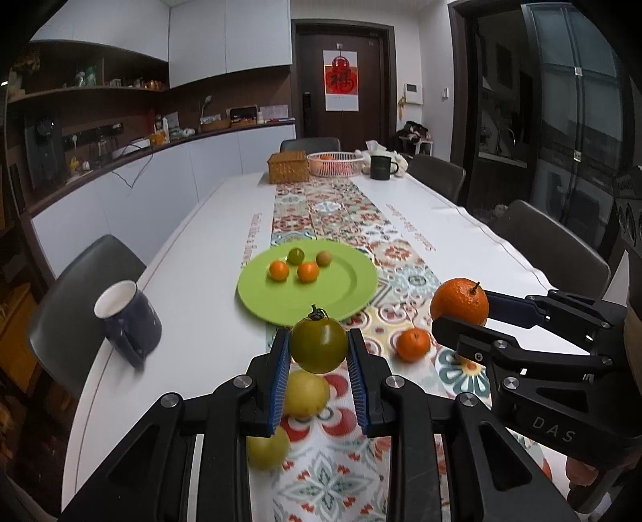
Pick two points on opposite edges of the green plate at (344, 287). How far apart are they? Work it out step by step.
True size ≈ 21.6 cm
Edges: (237, 290), (377, 273)
Apparent size = √((377 - 237)² + (290 - 273)²) = 141 px
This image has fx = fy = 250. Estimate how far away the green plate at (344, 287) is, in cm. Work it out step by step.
Depth = focal length × true size / apparent size = 250 × 21.6 / 141 = 38.3 cm
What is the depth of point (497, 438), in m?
0.045
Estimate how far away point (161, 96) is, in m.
1.425
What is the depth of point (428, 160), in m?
0.898
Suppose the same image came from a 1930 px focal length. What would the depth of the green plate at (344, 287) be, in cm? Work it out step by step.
Depth = focal length × true size / apparent size = 1930 × 21.6 / 141 = 295.7 cm
